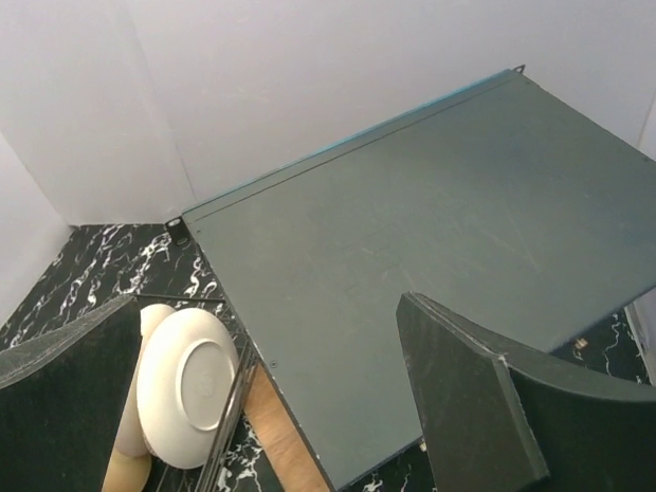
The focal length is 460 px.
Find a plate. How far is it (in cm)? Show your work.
Pixel: (189, 362)
Opposite edges: (159, 457), (206, 311)
Apparent span = √((206 − 159)² + (457 − 311)²) = 153 px
Real span ≈ 18.5 cm
Distance = focal length × real span ÷ apparent span = 460 × 18.5 ÷ 153 = 55.6 cm
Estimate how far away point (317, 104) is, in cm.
78.6
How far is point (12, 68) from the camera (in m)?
0.888
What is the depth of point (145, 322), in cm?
58.5
